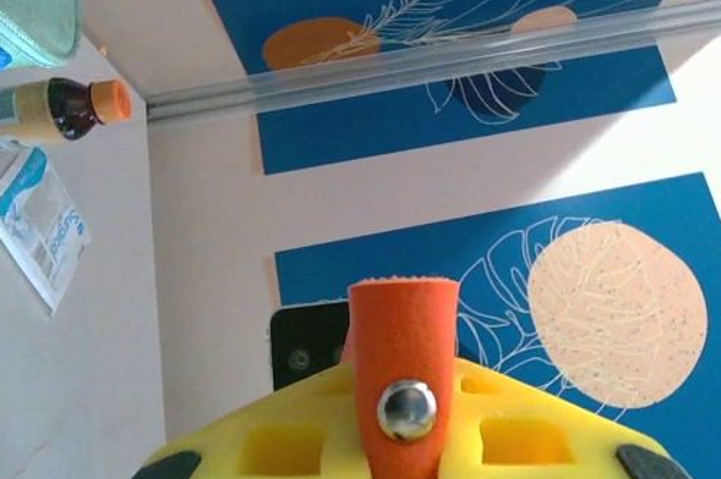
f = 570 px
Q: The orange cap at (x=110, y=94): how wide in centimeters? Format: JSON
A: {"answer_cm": 2.5}
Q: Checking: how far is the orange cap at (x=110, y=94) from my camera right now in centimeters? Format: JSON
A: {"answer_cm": 38.5}
